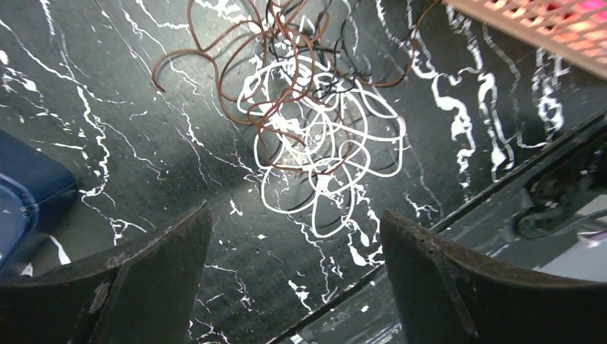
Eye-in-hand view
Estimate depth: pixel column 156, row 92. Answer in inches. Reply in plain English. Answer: Pixel column 156, row 92 lies at roughly 8.9 in from the camera.
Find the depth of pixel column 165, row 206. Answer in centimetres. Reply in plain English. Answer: Seen from the camera, pixel column 165, row 206 lies at a depth of 24.4 cm.
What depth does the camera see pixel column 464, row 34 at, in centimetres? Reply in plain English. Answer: Pixel column 464, row 34 has a depth from the camera of 27.8 cm.
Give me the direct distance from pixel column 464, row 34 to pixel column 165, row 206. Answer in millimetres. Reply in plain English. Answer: As the crow flies, pixel column 464, row 34 to pixel column 165, row 206 is 299 mm.
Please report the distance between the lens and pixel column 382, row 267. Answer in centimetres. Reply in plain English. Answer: Pixel column 382, row 267 sits 31.2 cm from the camera.
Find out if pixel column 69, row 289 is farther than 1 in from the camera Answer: Yes
